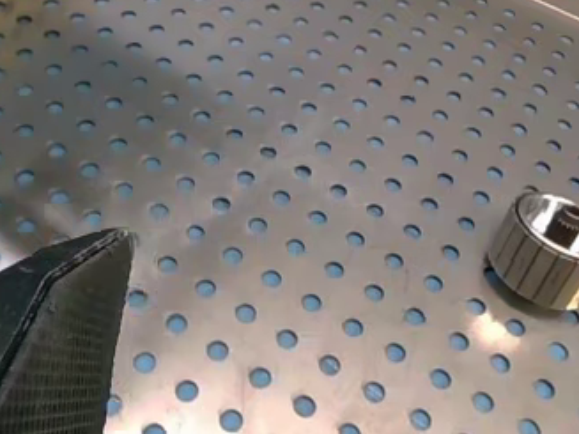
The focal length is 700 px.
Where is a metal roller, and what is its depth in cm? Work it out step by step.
Location: (549, 250)
Endpoints: (524, 298), (575, 205)
Span in the image = sqrt((575 - 524)**2 + (298 - 205)**2) = 106 px
True span ~ 3.5 cm
Distance from the camera = focal length * true span / span in the image = 700 * 3.5 / 106 = 23.1 cm
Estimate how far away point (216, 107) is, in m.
0.272
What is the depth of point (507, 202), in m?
0.261
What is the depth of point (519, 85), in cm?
30.5
